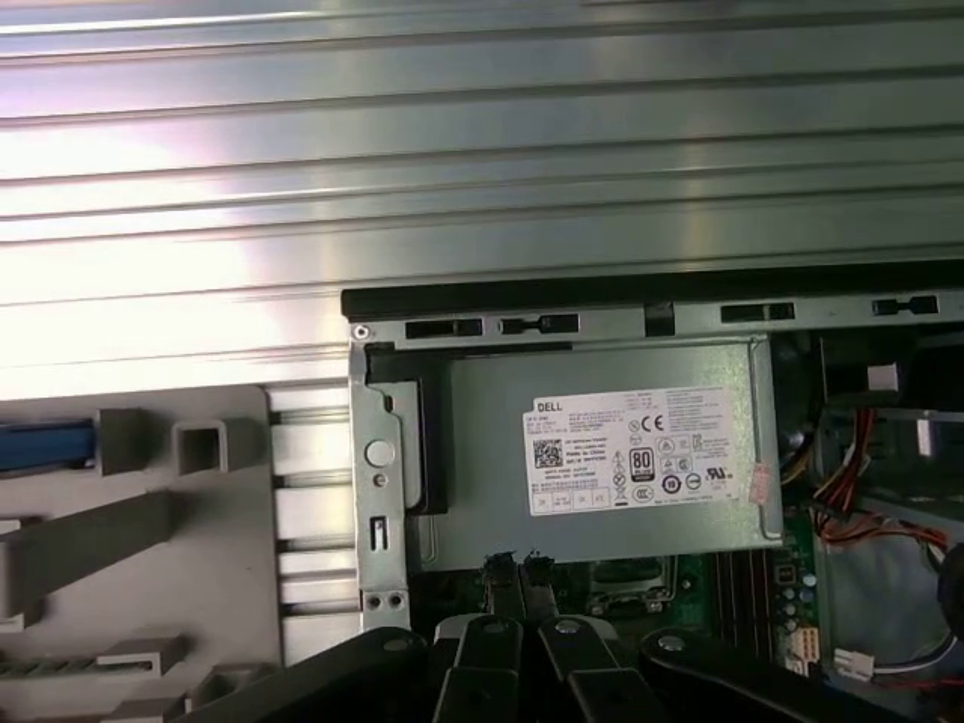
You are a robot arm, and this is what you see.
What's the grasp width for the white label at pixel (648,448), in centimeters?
The breadth of the white label at pixel (648,448) is about 4.1cm.
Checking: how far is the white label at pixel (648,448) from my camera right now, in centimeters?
Seen from the camera, the white label at pixel (648,448) lies at a depth of 21.6cm.
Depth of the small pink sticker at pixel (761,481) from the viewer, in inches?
Relative to the camera, the small pink sticker at pixel (761,481) sits at a depth of 8.5in.
